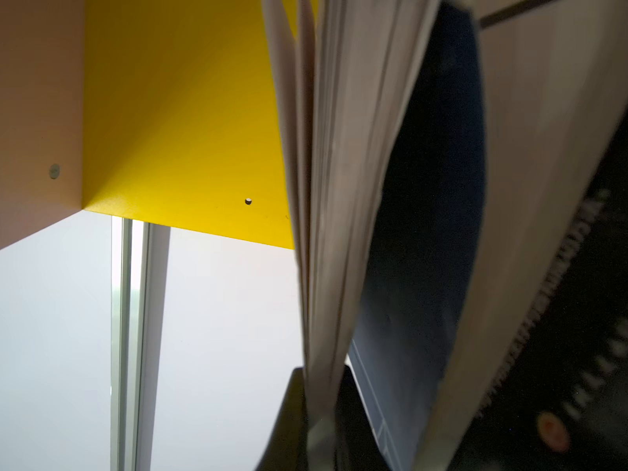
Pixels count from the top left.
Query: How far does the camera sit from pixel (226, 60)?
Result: Around 20.0 centimetres.
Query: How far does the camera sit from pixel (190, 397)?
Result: Around 41.6 centimetres.
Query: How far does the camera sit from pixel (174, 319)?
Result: Around 35.7 centimetres.
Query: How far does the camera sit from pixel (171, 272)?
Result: Around 33.1 centimetres.
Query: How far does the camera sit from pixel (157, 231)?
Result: Around 30.5 centimetres.
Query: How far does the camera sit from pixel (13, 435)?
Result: Around 38.3 centimetres.
